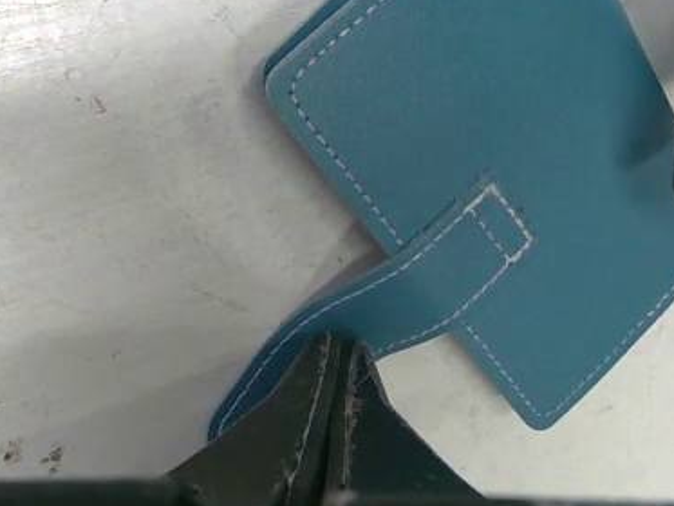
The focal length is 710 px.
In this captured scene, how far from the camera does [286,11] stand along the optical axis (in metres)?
0.138

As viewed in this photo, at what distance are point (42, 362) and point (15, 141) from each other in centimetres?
3.9

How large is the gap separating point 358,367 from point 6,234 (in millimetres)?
65

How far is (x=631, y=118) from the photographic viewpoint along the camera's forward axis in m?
0.150

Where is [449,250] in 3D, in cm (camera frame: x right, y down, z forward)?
(2.2, 0.0, 13.9)

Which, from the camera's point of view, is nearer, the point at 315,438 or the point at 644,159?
the point at 315,438

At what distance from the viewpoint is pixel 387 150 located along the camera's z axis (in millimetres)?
131

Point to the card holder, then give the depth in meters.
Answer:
[494,105], 0.137 meters

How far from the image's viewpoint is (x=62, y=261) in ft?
0.421

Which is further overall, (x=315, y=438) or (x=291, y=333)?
(x=291, y=333)

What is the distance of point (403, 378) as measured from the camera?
16.3 centimetres

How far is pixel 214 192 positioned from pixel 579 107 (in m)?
0.076

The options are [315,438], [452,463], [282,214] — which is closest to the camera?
[315,438]

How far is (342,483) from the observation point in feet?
0.251

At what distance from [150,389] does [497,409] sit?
86mm

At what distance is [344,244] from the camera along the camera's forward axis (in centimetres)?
15.1

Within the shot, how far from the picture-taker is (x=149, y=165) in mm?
132

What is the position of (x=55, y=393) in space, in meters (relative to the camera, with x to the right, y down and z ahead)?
(-0.052, 0.026, 0.132)
